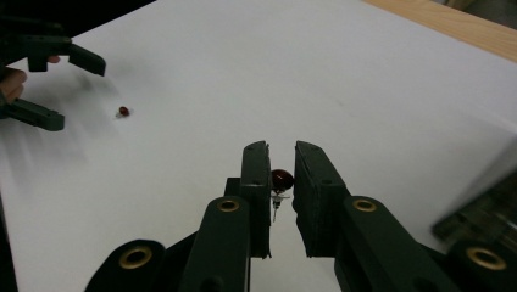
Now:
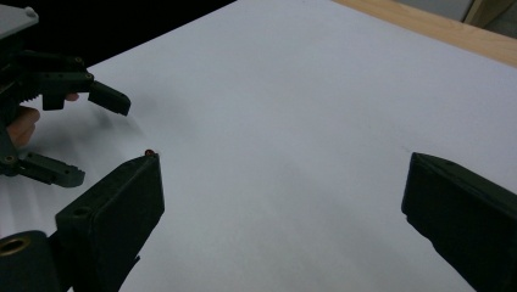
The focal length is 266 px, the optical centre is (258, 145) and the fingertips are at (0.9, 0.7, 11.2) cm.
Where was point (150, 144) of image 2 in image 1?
[125, 102]
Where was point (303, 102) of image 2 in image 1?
[259, 66]
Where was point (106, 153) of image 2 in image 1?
[87, 111]
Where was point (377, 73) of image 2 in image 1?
[327, 40]
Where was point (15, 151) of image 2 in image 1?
[3, 98]
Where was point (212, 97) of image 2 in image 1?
[182, 63]
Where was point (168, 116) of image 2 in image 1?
[142, 79]
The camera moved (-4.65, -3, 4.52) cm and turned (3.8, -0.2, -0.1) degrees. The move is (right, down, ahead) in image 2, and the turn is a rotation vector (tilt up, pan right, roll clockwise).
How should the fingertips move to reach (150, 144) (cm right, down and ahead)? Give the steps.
Same point in image 1: (125, 102)
Lens distortion: small
Corrected for the turn = (125, 102) rotated by (-3.8, 0.2, 0.1) degrees = (127, 120)
Shift in y = 120 − 144 = -24 px
Pixels from centre = 120 − 145 = -25 px
Depth = (focal length × move down − pixels from centre × move ahead) ÷ shift = (266 × (-3) − (-25) × 4.52) ÷ (-24) = (-798 − (-113)) ÷ (-24) = -685 ÷ (-24) = 28.5 cm
Right of the camera = (x − centre x) × depth ÷ focal length = (150 − 258) × 28.5 ÷ 266 = -11.6 cm
Down from the camera = (y − centre y) × depth ÷ focal length = (144 − 145) × 28.5 ÷ 266 = -0.1 cm
Offset = (right, down, depth) − fingertips = (-11.6, -0.1, 28.5) − (0.9, 0.7, 11.2) = (-12.5, -0.8, 17.3) cm
Between the fingers? no
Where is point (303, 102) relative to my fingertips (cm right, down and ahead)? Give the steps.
Same point in image 1: (259, 66)
Lens distortion: small
Corrected for the turn = (259, 66) rotated by (-3.8, 0.2, 0.1) degrees = (260, 85)
Shift in x = 260 − 303 = -43 px
Pixels from centre = 260 − 258 = 2 px
Depth = (focal length × move right − pixels from centre × move ahead) ÷ shift = (266 × (-4.65) − 2 × 4.52) ÷ (-43) = (-1236.9 − 9.04) ÷ (-43) = -1245.94 ÷ (-43) = 29.0 cm
Right of the camera = (x − centre x) × depth ÷ focal length = (303 − 258) × 29.0 ÷ 266 = 4.9 cm
Down from the camera = (y − centre y) × depth ÷ focal length = (102 − 145) × 29.0 ÷ 266 = -4.7 cm
Offset = (right, down, depth) − fingertips = (4.9, -4.7, 29.0) − (0.9, 0.7, 11.2) = (4.0, -5.4, 17.8) cm
Between the fingers? no
